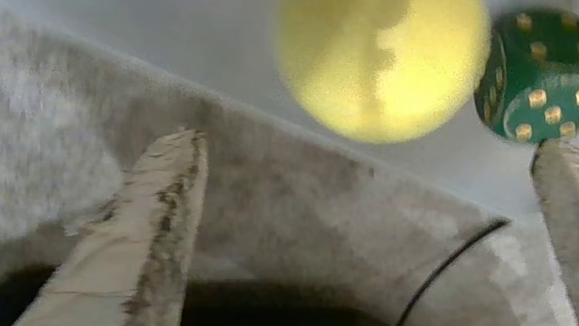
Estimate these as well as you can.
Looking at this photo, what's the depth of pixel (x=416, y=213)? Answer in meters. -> Roughly 0.401 m.
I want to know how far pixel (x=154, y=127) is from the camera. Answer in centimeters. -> Roughly 32.3 cm.
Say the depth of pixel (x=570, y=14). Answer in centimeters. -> Roughly 25.7 cm.
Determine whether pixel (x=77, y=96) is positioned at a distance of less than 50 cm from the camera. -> Yep.
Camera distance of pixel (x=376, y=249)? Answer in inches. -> Roughly 17.3 in.
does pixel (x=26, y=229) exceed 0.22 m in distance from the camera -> Yep.
